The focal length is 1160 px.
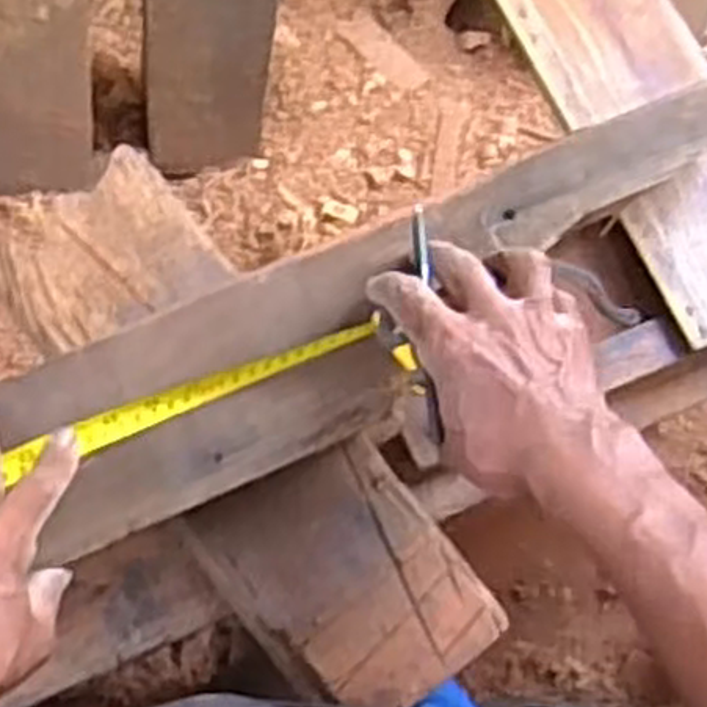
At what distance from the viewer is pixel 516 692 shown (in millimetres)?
1323

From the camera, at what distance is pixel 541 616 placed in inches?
52.28

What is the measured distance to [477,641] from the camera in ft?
2.326

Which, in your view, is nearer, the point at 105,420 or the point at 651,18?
the point at 105,420

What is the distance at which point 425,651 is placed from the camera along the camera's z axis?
706 millimetres

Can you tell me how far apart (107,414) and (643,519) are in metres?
0.300

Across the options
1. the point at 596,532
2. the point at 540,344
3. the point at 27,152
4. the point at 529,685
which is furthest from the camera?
the point at 529,685

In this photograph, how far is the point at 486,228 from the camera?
0.680 metres

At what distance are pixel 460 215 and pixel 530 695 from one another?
807 millimetres

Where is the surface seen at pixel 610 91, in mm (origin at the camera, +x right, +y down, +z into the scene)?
(177, -180, 812)

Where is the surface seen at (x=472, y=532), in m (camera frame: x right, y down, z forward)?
(0.139, 0.209, 1.349)

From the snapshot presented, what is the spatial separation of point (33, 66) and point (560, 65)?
0.464 meters

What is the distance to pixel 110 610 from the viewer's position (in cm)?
71.5

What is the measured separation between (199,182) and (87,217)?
1.470ft

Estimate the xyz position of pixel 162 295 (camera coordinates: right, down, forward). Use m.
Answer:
(-0.122, -0.037, 0.737)

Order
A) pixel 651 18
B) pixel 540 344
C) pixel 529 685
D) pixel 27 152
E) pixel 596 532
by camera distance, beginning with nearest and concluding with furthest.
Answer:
pixel 596 532 → pixel 540 344 → pixel 651 18 → pixel 27 152 → pixel 529 685

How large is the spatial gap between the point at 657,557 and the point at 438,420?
13.9 cm

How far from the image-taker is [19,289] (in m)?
0.722

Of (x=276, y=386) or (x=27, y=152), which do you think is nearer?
(x=276, y=386)

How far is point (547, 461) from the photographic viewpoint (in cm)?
55.2

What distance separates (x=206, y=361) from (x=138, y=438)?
0.058 meters

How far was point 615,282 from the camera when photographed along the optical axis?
0.785 meters

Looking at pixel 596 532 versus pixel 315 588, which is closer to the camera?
pixel 596 532
